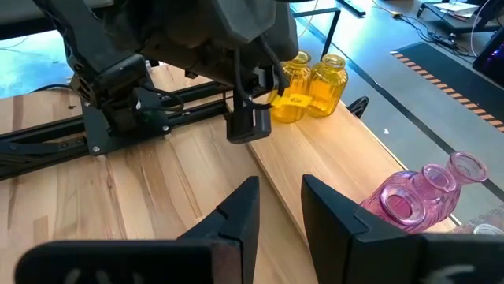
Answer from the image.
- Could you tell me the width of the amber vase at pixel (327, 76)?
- 5.2 cm, roughly.
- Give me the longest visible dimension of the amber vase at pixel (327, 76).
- My estimate is 9.9 cm.
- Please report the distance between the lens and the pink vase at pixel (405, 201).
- The depth is 19.7 cm.
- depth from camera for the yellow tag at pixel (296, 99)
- Close to 39.9 cm.
